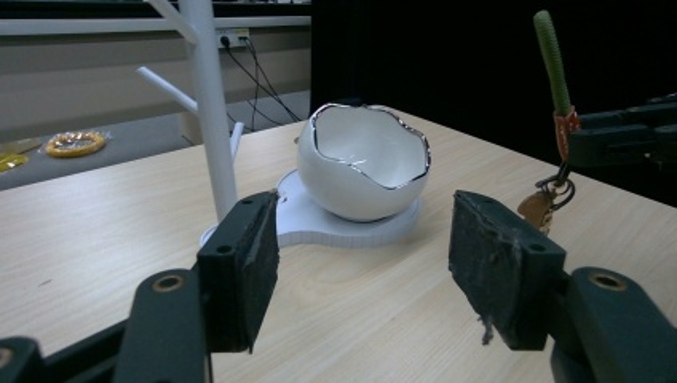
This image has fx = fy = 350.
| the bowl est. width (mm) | 132 |
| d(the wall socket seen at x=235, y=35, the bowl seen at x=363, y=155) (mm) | 1429 |
